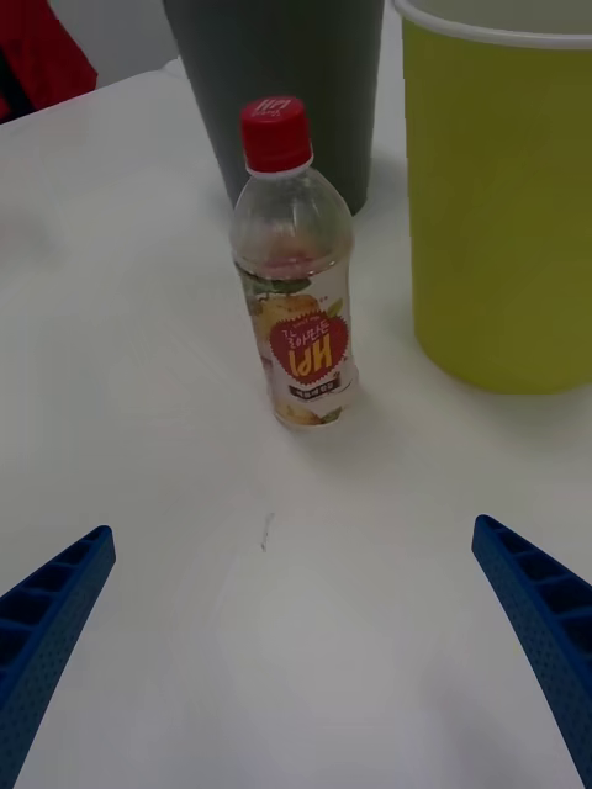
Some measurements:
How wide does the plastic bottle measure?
6 centimetres.

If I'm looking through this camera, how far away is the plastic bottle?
25 centimetres.

